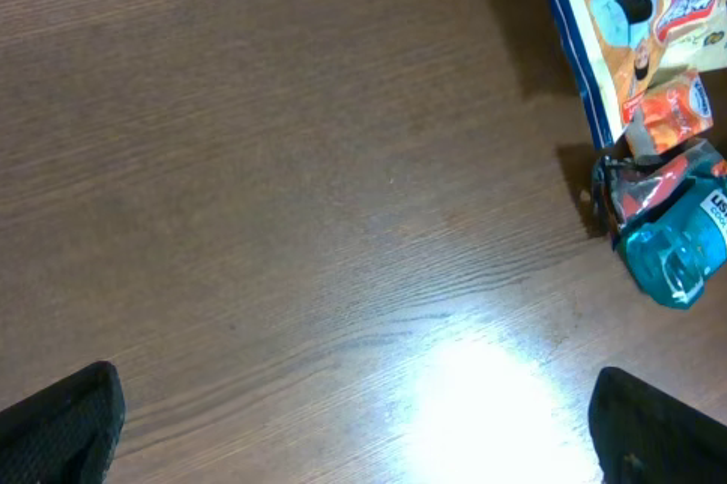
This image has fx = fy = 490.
If you counted objects on each side of the photo's vertical midline, which side's count, right or left, would leave out the snack packet @ [670, 114]?

left

Which answer, right or left, is the true side of the gripper where the snack packet @ [670, 114] sits in the camera view?

right

